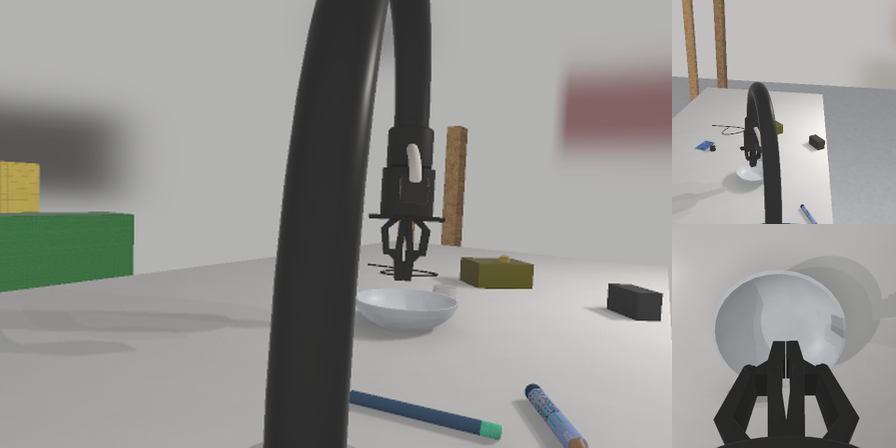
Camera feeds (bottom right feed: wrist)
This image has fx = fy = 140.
Q: Now find how far the surface at (838, 341) is from the bowl near (777, 318). Reply in plain English.
A: Close to 7.4 cm.
Q: How far off is the surface at (823, 239) from whoever took this picture? Reply in plain English.
A: Maybe 13.7 cm.
Q: Estimate the distance from the camera to the surface at (874, 322). Reply in plain English.
A: 17.7 cm or so.
Q: does the surface at (745, 339) exceed 13 cm in distance from the camera
A: yep
Q: Camera-to-bowl near (777, 318) range? Reply in plain English.
A: The bowl near (777, 318) sits about 16.9 cm away.
Q: What is the distance between the camera and the surface at (694, 393)? Reply in plain English.
A: Around 23.1 cm.
